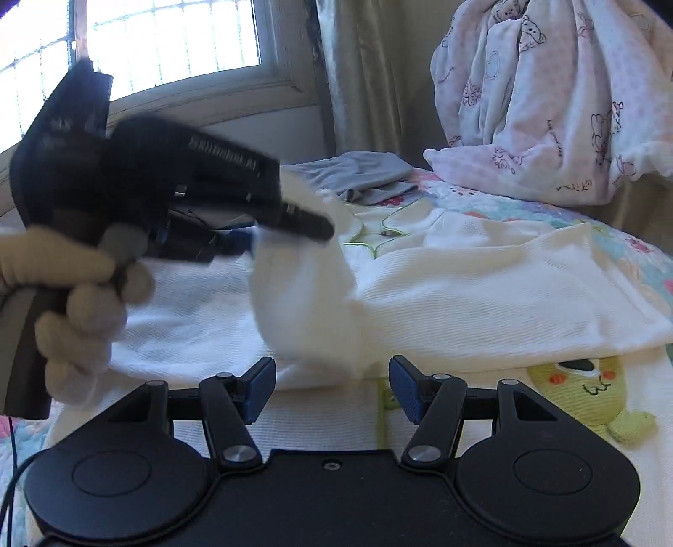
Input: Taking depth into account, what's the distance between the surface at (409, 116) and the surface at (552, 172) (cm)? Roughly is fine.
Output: Around 83 centimetres
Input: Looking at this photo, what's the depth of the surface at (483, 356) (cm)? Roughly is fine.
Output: Around 19 centimetres
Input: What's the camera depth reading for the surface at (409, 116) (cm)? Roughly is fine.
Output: Around 107 centimetres
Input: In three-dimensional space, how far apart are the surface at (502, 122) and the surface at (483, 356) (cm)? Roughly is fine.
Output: Around 59 centimetres
